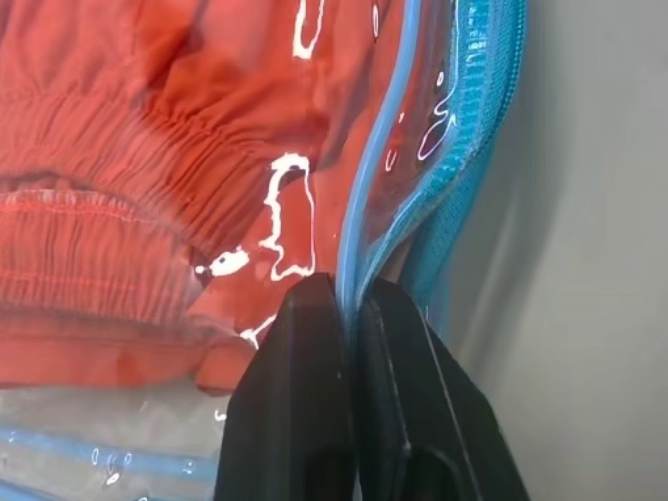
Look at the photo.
> Along the viewing direction, how far away is the point at (x=139, y=310)?
About 5.1 inches.
> Along the viewing direction, how far away is the point at (x=156, y=365)?
About 5.3 inches.
> Along the viewing direction, how far away is the point at (x=7, y=59)?
About 5.8 inches.
> Along the viewing direction, how far away is the point at (x=218, y=249)?
About 4.9 inches.
